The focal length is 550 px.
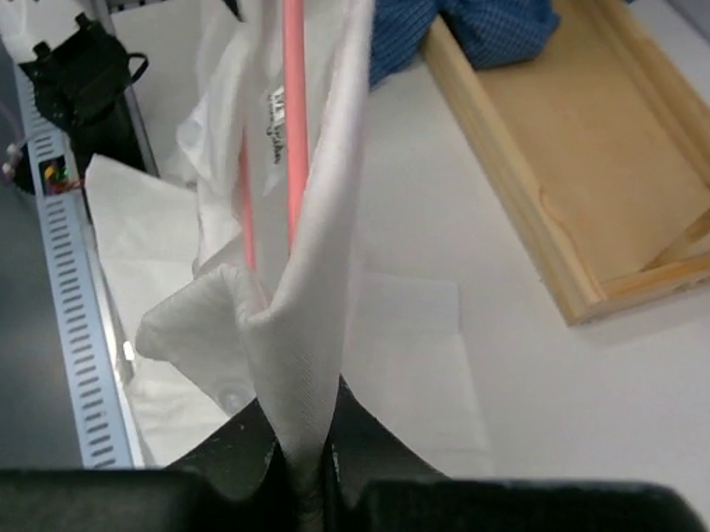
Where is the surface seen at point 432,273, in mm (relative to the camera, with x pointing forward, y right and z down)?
(551, 76, 8)

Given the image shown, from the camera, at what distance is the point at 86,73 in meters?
0.48

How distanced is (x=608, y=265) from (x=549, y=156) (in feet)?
0.47

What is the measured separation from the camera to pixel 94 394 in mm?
470

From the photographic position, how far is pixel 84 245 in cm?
54.2

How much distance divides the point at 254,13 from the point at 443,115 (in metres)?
0.51

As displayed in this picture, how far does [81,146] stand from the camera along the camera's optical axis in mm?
557

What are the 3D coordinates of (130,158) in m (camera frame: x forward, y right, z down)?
(0.585, -0.243, -0.116)

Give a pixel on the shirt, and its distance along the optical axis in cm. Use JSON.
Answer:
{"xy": [321, 258], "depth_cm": 8.6}

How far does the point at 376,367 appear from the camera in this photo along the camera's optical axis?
49.8cm

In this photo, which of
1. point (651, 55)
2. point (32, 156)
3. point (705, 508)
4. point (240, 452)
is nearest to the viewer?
point (240, 452)

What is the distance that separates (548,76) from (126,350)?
575 mm

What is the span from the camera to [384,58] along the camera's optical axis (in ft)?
2.19

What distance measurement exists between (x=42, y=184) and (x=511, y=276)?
19.87 inches

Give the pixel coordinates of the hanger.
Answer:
(293, 90)

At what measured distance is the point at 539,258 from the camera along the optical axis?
551 mm

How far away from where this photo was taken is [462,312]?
1.745 feet

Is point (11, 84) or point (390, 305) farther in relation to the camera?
point (11, 84)

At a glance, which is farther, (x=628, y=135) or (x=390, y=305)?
(x=628, y=135)
